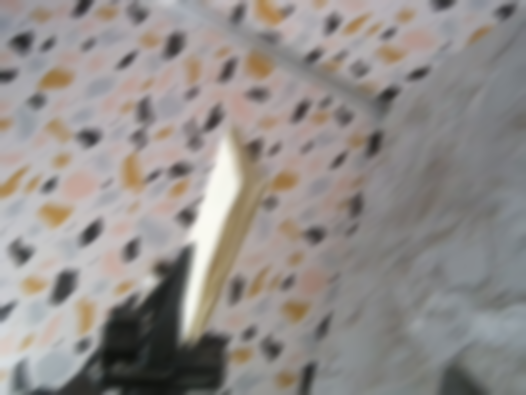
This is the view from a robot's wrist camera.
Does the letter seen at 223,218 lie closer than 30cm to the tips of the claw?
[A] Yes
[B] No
[A] Yes
